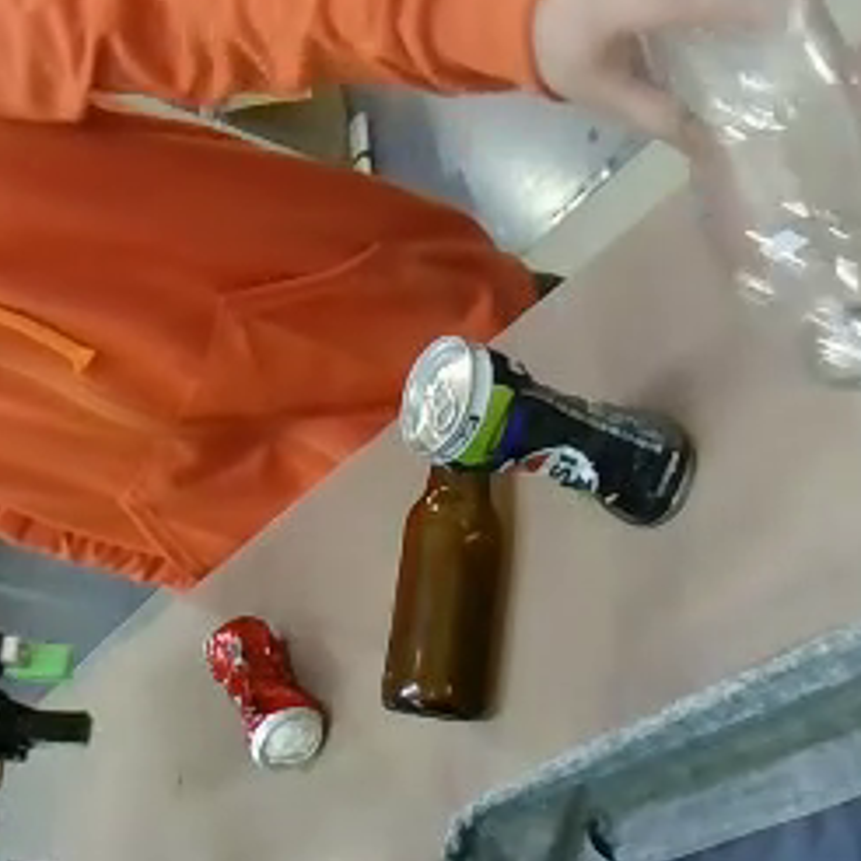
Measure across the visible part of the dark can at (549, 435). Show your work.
Physical span ≈ 13.8 cm
Edge pixels: (408, 388), (687, 481)
Span in the image = √((687 - 408)² + (481 - 388)²) = 294 px
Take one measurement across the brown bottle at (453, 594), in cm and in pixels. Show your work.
Physical span ≈ 5.7 cm
Edge pixels: (396, 586), (499, 601)
Span in the image = √((499 - 396)² + (601 - 586)²) = 104 px
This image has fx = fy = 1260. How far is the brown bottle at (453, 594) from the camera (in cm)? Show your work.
Distance = focal length × physical span / span in the image = 1260 × 5.7 / 104 = 69.1 cm
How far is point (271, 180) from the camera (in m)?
0.881
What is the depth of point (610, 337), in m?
0.642
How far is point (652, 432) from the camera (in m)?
0.562
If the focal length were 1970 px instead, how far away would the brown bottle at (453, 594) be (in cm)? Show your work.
Distance = focal length × physical span / span in the image = 1970 × 5.7 / 104 = 108.0 cm
